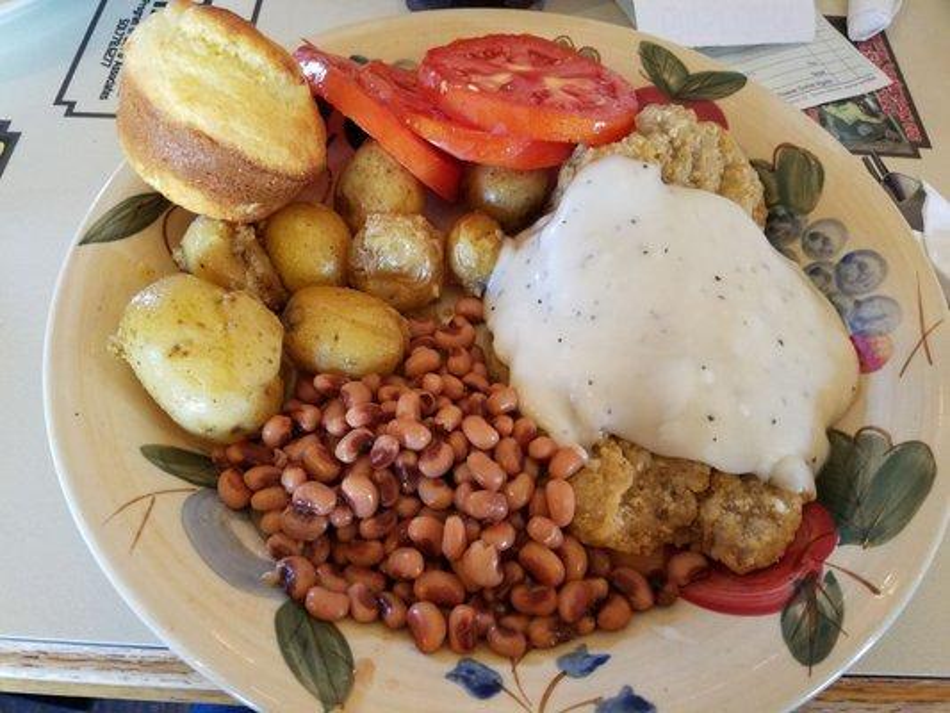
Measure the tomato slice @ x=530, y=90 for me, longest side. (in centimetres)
about 7.4 centimeters
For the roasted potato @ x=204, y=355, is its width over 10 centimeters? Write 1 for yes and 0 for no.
0
